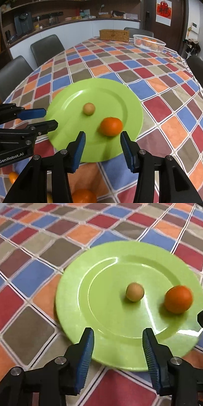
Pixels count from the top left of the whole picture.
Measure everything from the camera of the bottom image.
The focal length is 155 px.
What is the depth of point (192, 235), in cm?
35.8
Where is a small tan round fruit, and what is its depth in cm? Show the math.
Location: (134, 292)
Endpoints: (130, 301), (139, 283)
Apparent size = √((139 − 130)² + (301 − 283)²) = 20 px
True size ≈ 2.7 cm
Depth = focal length × true size / apparent size = 155 × 2.7 / 20 = 20.9 cm
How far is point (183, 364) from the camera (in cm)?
7.4
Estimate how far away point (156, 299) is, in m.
0.225
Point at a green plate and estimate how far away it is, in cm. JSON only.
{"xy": [110, 323], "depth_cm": 19.9}
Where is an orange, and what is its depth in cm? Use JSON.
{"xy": [178, 299], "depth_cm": 18.9}
